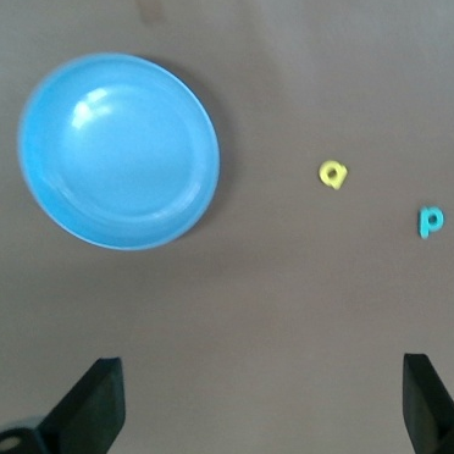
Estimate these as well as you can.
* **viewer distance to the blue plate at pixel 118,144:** 19.2 in
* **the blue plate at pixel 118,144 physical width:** 7.9 in
